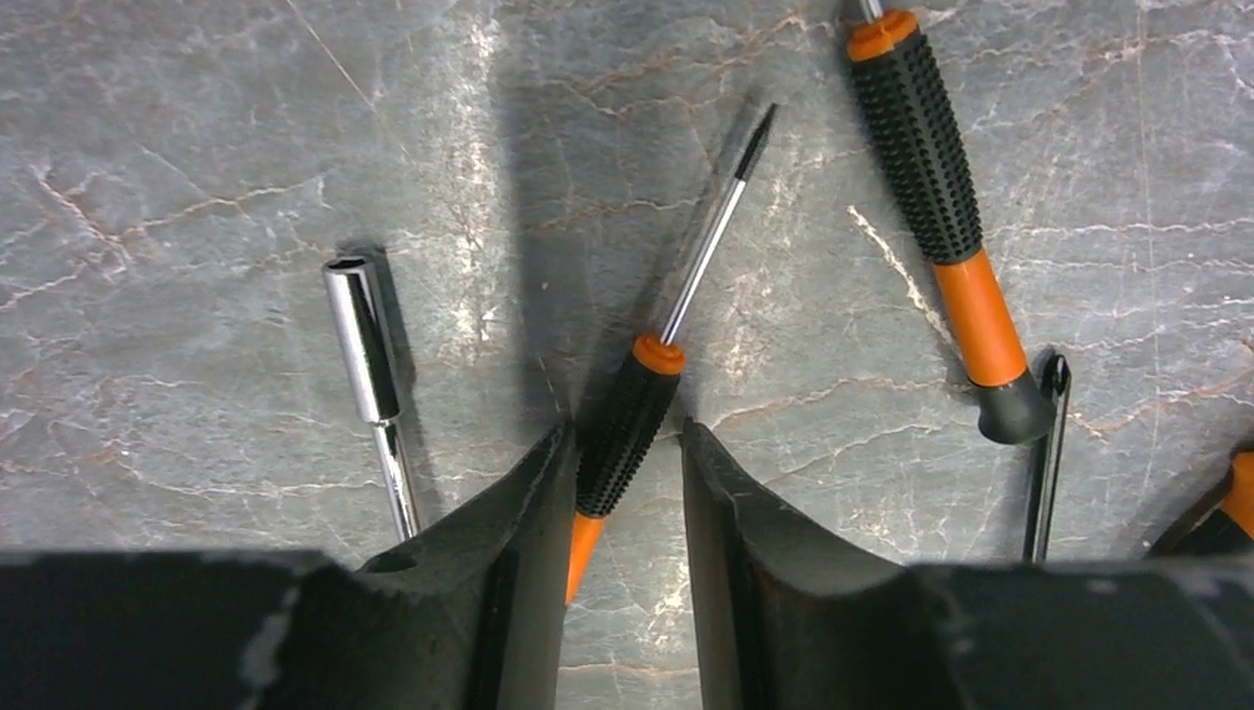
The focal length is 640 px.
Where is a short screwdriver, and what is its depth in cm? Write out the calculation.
Position in the image: (646, 380)
Edges: (638, 337), (683, 360)
Size in the image = √((683 − 638)² + (360 − 337)²) = 51 px
Physical size ≈ 1.1 cm
Depth = focal length × physical size ÷ size in the image = 640 × 1.1 ÷ 51 = 13.8 cm
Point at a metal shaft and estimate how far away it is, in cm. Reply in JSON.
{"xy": [351, 280], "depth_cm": 12.0}
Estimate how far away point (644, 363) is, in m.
0.134
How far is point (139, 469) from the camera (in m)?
0.150
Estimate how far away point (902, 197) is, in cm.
11.9
